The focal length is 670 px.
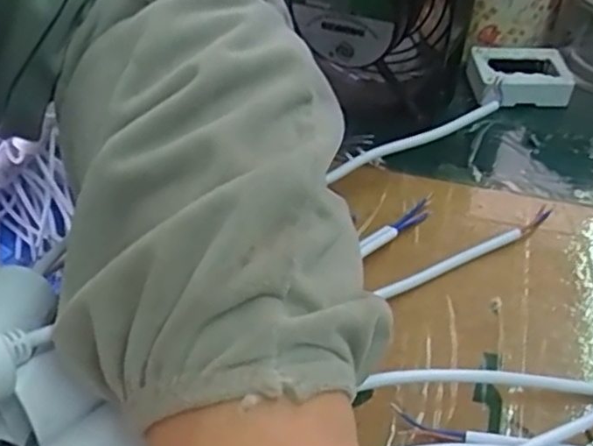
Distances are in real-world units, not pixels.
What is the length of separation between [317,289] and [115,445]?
0.079 m

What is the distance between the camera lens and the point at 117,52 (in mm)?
238

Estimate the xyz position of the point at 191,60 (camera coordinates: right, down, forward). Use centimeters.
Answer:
(-3.4, -5.2, 22.5)

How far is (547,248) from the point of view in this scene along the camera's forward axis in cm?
32.0

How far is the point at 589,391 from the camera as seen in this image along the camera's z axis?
0.258 m

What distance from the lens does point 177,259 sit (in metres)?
0.184

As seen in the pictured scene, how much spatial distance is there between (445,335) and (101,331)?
0.152 meters

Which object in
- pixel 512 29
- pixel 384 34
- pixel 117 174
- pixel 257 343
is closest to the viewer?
pixel 257 343

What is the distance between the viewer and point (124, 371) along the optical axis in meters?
0.180

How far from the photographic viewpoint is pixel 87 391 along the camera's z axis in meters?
0.216

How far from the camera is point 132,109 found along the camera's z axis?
224 mm

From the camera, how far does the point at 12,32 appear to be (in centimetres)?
25.0

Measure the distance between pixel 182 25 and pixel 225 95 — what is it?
3.2cm

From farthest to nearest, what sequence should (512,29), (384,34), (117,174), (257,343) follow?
1. (512,29)
2. (384,34)
3. (117,174)
4. (257,343)

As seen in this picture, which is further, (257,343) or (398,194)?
(398,194)

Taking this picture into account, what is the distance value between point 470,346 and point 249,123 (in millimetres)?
136

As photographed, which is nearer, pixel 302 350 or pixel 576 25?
pixel 302 350

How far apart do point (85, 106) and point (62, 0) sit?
39 mm

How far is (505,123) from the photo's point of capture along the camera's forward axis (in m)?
0.394

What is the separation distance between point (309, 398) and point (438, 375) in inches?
3.72

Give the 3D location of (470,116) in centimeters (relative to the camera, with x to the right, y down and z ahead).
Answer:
(9.1, -5.5, 35.4)

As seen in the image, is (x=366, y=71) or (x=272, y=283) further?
(x=366, y=71)

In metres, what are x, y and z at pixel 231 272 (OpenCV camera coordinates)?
(-0.018, 0.013, 0.184)
